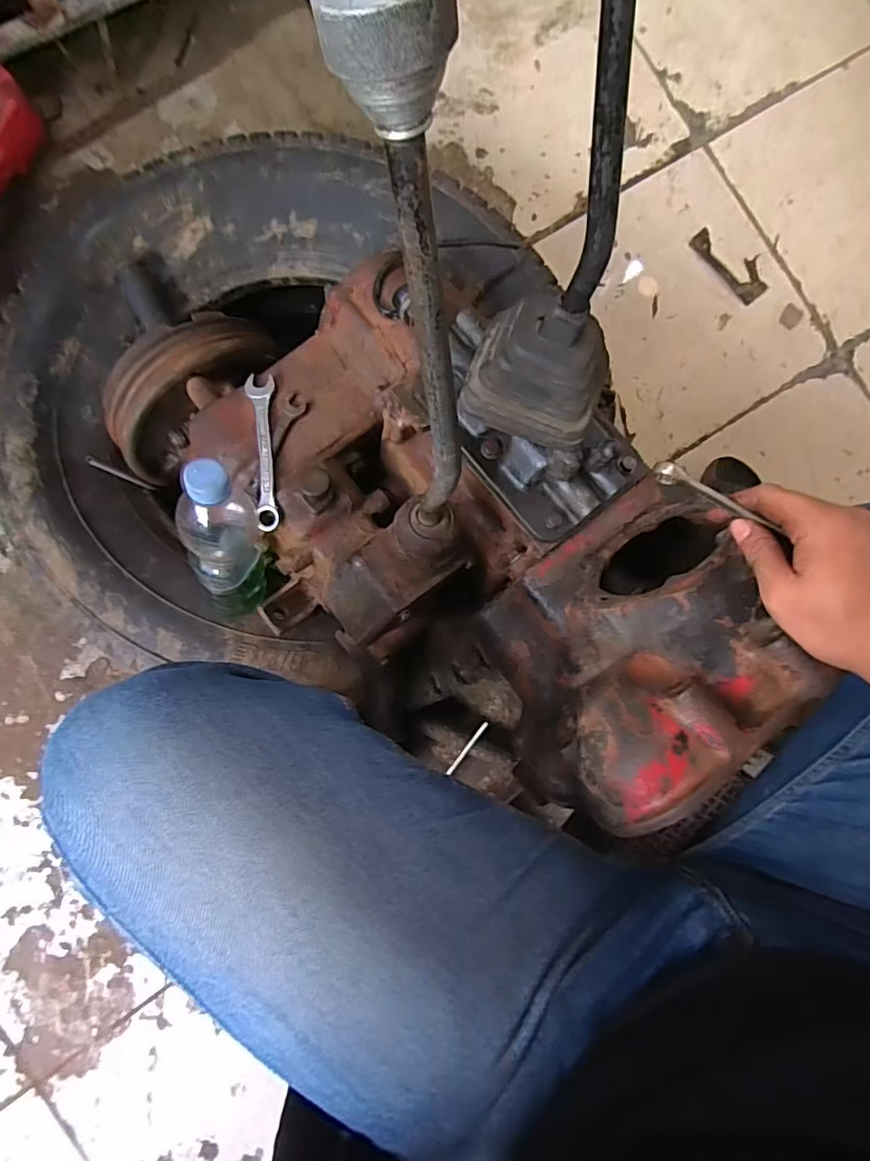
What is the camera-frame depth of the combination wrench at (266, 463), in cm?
49.7
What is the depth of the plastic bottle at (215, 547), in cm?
49.9
